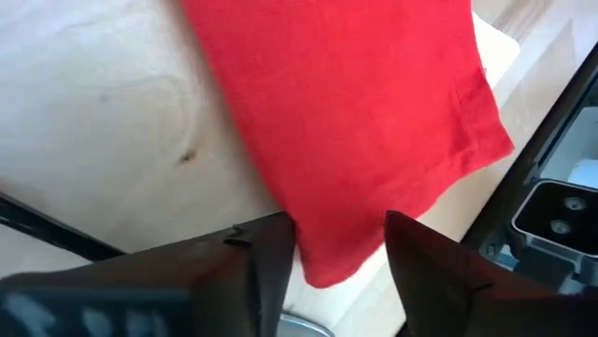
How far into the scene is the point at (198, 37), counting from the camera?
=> From the lens, the point at (198, 37) is about 0.080 m away.
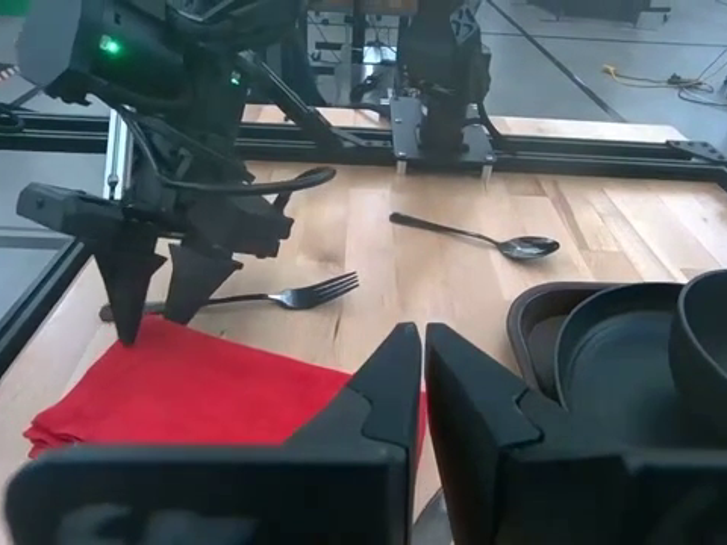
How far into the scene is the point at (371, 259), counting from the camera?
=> From the lens, the point at (371, 259) is about 0.459 m away.
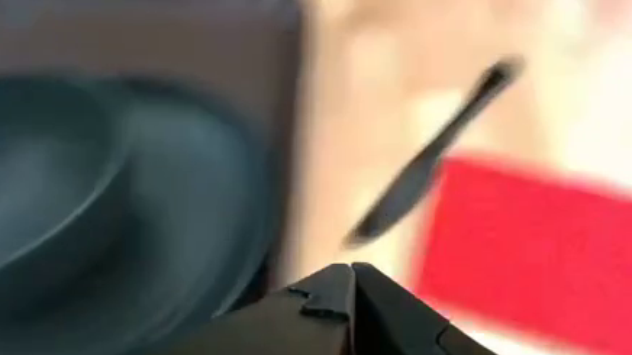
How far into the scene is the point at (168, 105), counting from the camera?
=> From the lens, the point at (168, 105) is about 0.345 m away.
